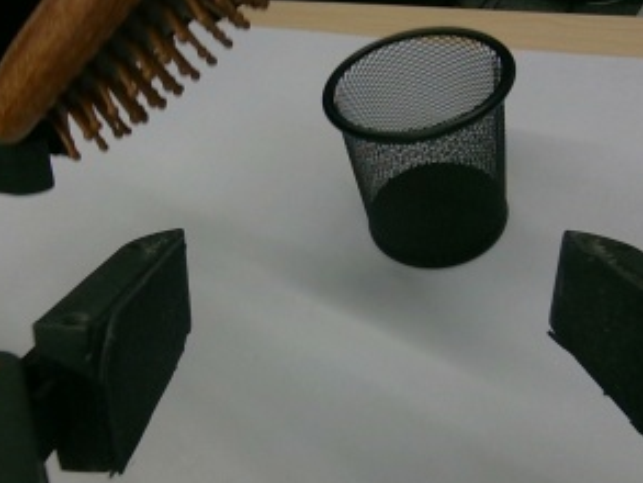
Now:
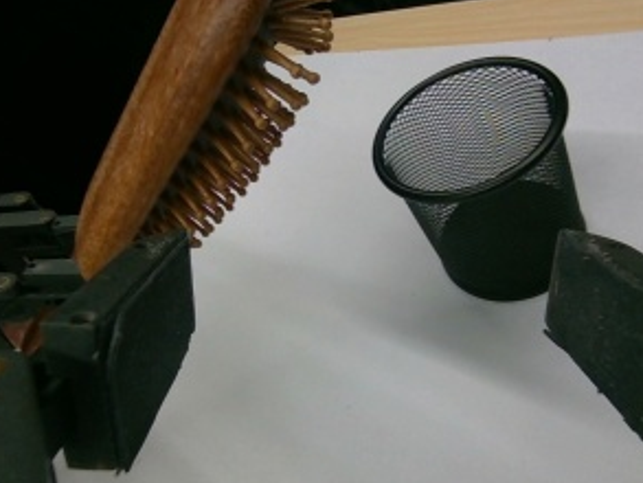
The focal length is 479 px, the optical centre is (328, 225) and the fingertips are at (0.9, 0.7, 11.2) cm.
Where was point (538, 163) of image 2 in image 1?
[481, 119]
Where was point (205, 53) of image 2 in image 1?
out of view
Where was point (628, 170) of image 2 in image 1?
[551, 167]
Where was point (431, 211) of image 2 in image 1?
[371, 151]
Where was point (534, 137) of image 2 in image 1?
[478, 99]
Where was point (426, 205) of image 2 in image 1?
[365, 142]
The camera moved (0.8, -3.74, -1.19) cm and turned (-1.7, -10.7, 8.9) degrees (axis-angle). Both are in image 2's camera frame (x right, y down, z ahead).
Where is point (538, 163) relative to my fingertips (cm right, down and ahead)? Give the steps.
In image 1: (481, 119)
Lens distortion: small
Corrected for the turn = (481, 119) rotated by (1.7, 10.7, -8.9) degrees = (567, 63)
Parallax in y = 63 − 163 = -100 px
Pixels from centre = 63 − 225 = -162 px
Depth = (focal length × move down − pixels from centre × move ahead) / parallax = (479 × (-3.74) − (-162) × (-1.19)) / (-100) = (-1791.46 − 192.78) / (-100) = -1984.24 / (-100) = 19.8 cm
Right of the camera = (x − centre x) × depth / focal length = (538 − 328) × 19.8 / 479 = 8.7 cm
Down from the camera = (y − centre y) × depth / focal length = (163 − 225) × 19.8 / 479 = -2.6 cm
From the fingertips = (right, down, depth) − fingertips = (8.7, -2.6, 19.8) − (0.9, 0.7, 11.2) = (7.8, -3.3, 8.6) cm
Between the fingers? no
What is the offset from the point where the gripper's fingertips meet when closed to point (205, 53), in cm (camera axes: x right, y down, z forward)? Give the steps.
In image 1: out of view, so can't triangulate
Estimated depth ≈ 14.2 cm
Right of the camera = (x − centre x) × depth / focal length = (205 − 328) × 14.2 / 479 = -3.6 cm
Down from the camera = (y − centre y) × depth / focal length = (53 − 225) × 14.2 / 479 = -5.1 cm
From the fingertips = (right, down, depth) − fingertips = (-3.6, -5.1, 14.2) − (0.9, 0.7, 11.2) = (-4.5, -5.8, 3.0) cm
Between the fingers? no
